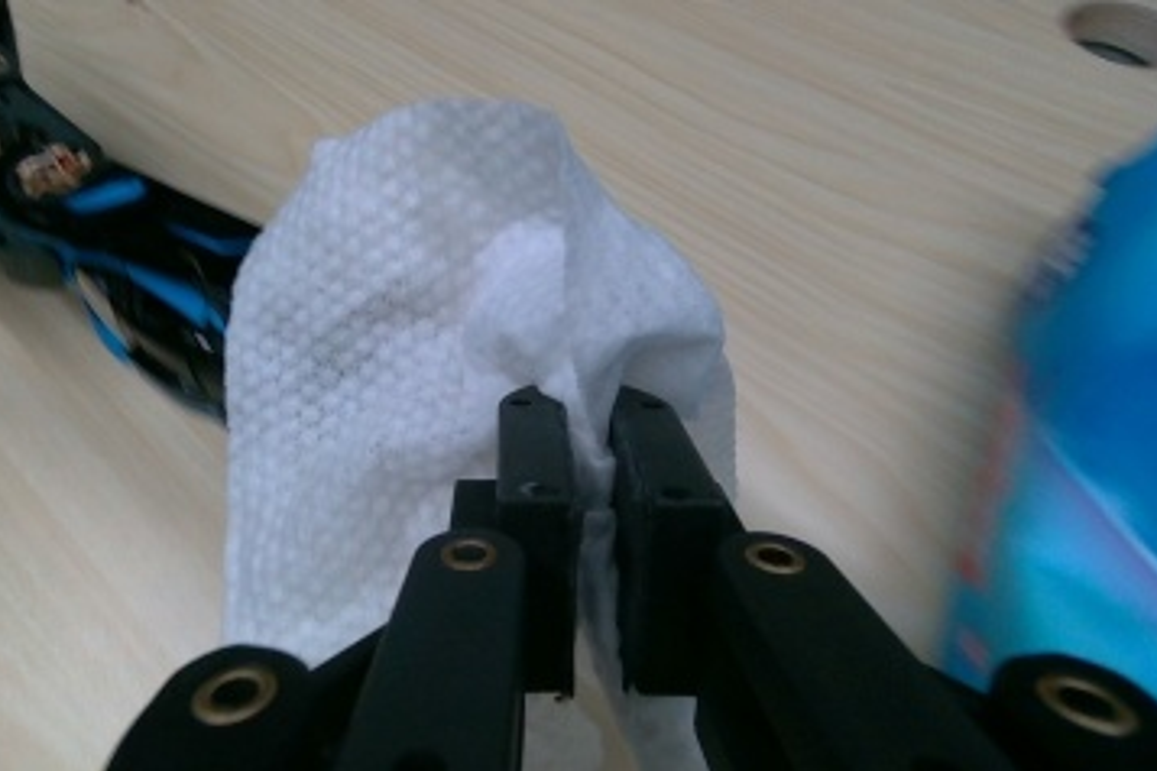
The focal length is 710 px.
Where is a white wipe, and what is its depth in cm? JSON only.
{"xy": [455, 280], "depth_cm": 12.1}
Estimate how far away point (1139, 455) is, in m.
0.13
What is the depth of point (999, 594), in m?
0.13
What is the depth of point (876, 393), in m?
0.20
